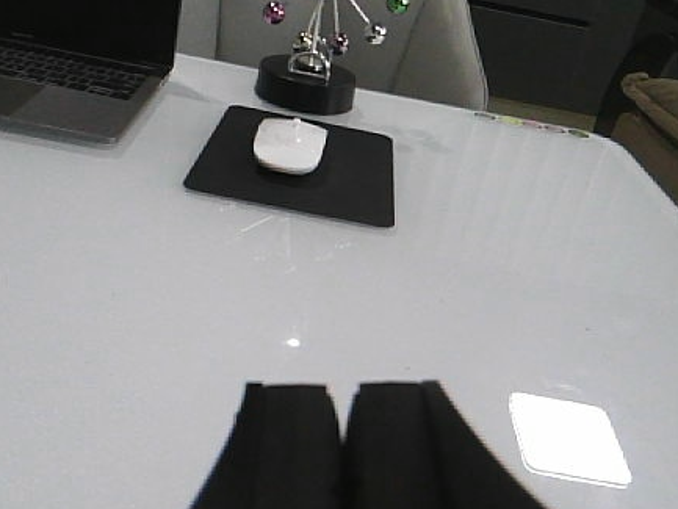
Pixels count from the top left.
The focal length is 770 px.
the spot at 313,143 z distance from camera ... 25.5 in.
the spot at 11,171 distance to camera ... 21.4 in.
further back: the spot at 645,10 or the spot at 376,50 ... The spot at 645,10.
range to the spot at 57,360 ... 15.1 in.
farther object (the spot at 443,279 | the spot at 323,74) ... The spot at 323,74.
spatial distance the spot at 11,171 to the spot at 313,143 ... 9.3 in.
